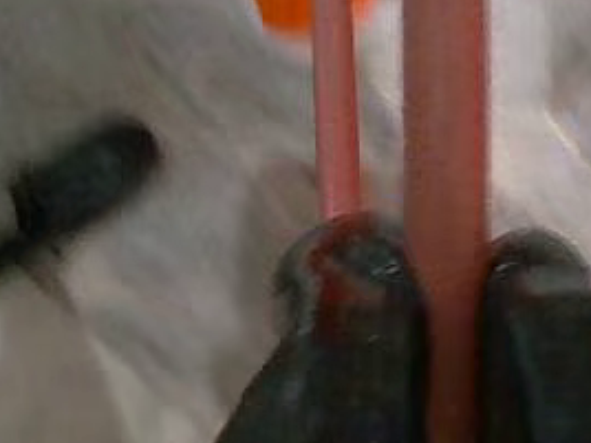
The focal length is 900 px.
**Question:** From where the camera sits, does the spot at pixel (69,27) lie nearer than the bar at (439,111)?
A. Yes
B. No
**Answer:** B.

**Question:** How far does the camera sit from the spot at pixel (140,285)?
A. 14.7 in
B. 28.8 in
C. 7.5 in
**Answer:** B.

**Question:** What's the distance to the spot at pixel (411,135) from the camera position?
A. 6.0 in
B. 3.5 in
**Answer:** B.

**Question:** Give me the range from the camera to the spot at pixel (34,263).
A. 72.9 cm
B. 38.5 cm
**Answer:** A.

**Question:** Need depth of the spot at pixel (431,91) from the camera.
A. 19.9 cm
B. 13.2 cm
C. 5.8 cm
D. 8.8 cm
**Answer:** D.

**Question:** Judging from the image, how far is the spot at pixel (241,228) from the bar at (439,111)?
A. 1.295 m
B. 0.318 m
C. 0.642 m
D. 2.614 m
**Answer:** C.

